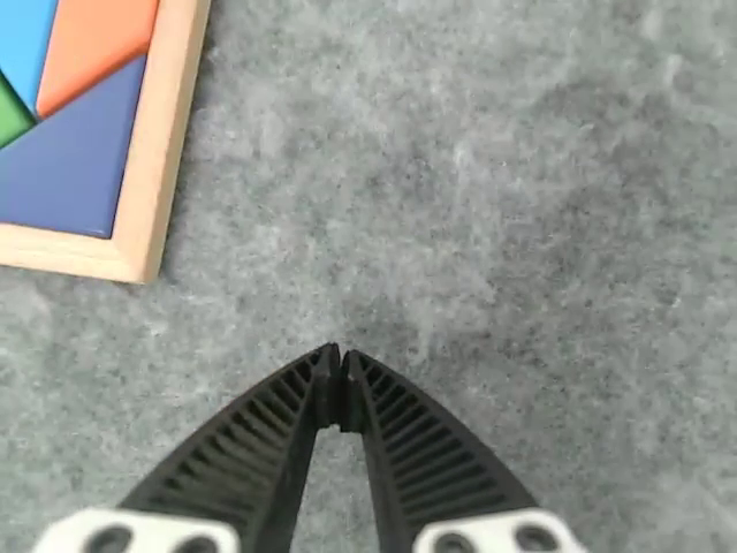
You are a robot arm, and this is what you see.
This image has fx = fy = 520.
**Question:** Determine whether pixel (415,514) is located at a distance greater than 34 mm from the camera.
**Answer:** Yes

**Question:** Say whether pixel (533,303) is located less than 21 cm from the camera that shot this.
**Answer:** Yes

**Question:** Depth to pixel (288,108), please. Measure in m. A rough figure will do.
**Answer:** Approximately 0.14 m.

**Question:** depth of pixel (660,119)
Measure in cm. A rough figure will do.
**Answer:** 14 cm.

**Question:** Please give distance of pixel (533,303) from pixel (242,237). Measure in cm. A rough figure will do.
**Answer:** 8 cm or so.

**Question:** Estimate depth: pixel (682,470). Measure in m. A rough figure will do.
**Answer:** Around 0.13 m.

